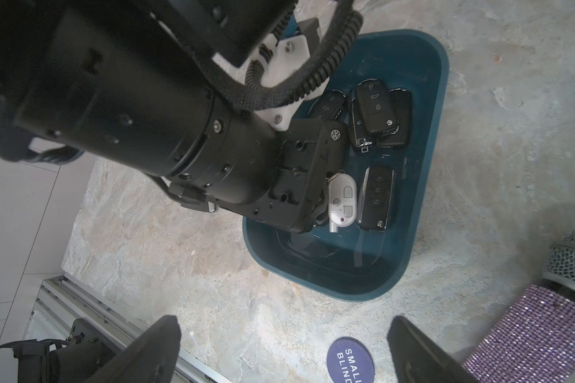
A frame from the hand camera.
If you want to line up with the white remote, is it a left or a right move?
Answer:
right
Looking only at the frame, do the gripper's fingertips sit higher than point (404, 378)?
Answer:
yes
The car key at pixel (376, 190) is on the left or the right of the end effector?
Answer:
right
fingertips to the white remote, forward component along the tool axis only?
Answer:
6.3 inches
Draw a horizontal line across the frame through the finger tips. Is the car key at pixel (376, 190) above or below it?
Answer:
above
